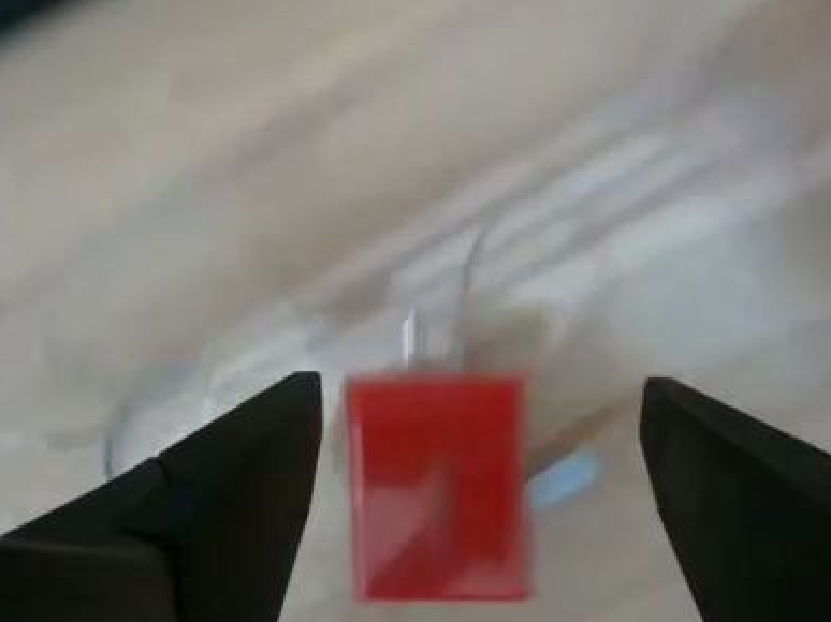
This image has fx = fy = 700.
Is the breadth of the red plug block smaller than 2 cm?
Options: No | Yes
No
